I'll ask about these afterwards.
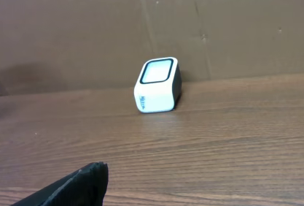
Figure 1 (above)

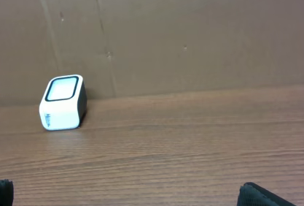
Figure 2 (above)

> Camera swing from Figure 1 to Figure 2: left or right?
right
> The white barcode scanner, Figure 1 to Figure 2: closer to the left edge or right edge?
left edge
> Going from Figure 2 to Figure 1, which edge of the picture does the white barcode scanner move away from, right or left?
left
